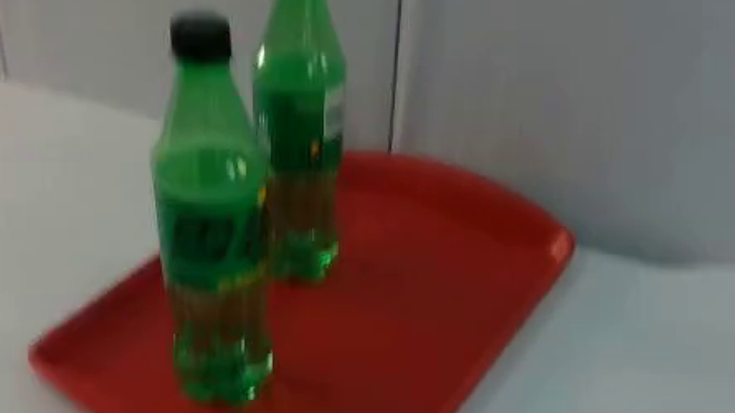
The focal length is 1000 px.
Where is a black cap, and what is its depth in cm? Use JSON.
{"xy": [199, 35], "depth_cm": 49.0}
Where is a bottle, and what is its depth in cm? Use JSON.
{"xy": [210, 167], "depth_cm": 51.8}
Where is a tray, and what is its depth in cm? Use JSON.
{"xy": [448, 261], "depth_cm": 76.5}
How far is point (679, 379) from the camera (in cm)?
67.4
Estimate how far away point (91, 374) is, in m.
0.634
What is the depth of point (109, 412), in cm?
59.1
